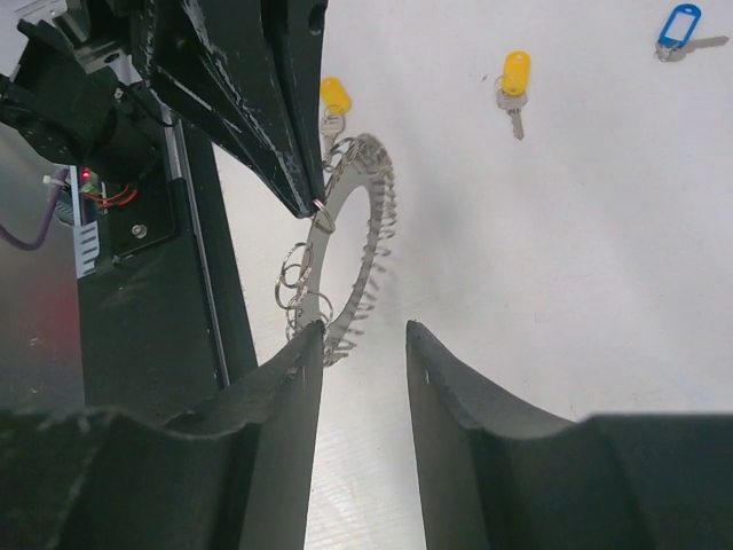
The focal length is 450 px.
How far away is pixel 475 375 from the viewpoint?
0.324ft

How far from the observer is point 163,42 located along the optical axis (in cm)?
14.7

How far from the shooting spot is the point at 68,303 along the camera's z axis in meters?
0.434

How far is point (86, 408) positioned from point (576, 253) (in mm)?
438

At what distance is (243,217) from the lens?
0.422m

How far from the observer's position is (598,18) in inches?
15.89

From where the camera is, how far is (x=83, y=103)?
1.144ft

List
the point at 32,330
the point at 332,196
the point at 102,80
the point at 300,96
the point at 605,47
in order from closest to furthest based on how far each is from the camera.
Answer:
1. the point at 300,96
2. the point at 332,196
3. the point at 102,80
4. the point at 605,47
5. the point at 32,330

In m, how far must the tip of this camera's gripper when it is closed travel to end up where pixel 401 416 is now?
0.213

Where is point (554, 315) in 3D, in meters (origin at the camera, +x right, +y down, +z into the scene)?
(0.143, 0.026, 0.340)

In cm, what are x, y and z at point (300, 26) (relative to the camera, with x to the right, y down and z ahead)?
(-2.1, -7.9, 13.9)

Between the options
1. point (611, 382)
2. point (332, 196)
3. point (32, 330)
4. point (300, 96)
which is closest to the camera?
point (300, 96)

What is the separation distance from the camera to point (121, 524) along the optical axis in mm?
37

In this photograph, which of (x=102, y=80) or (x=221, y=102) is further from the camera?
(x=102, y=80)

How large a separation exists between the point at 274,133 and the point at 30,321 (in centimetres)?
41.9

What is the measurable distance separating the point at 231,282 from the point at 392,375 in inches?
6.66

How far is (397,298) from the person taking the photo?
14.52 inches

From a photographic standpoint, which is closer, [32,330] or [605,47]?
[605,47]

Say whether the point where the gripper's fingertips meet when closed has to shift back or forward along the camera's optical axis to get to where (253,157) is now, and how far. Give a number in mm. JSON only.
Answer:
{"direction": "forward", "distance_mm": 35}

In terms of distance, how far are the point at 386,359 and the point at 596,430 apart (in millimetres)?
326

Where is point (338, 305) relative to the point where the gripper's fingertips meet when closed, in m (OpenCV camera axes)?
(-0.023, 0.003, 0.229)

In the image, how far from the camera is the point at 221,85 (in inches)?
6.38

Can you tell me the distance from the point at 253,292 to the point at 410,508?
8.55 inches

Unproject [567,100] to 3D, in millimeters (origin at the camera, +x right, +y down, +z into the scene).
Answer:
(175, -158, 388)

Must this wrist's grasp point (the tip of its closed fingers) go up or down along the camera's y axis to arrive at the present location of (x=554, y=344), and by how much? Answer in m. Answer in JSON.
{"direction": "down", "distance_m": 0.030}

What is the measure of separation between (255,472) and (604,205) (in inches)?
14.46
